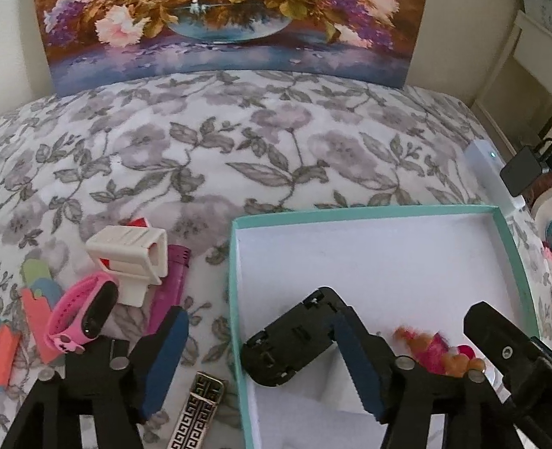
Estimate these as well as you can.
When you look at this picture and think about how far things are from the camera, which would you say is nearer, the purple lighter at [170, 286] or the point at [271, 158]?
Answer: The purple lighter at [170, 286], I think.
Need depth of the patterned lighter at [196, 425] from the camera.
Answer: 124 mm.
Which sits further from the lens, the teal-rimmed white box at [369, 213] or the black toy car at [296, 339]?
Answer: The teal-rimmed white box is deeper.
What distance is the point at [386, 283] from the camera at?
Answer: 197 mm from the camera.
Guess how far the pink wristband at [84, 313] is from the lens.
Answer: It's about 122 mm away.
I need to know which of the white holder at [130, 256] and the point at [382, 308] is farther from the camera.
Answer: The point at [382, 308] lies farther out.
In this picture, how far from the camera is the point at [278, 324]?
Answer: Roughly 152 mm.
